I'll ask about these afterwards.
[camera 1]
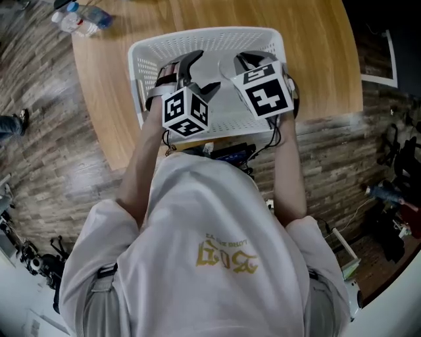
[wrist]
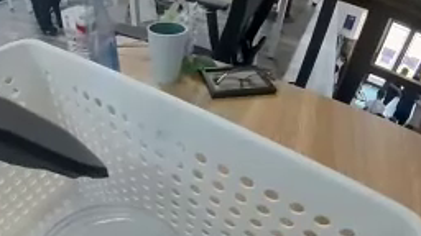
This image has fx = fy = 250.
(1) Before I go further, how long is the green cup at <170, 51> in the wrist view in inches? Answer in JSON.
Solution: {"estimate_in": 5.5}
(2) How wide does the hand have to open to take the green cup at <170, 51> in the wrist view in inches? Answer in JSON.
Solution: {"estimate_in": 3.3}
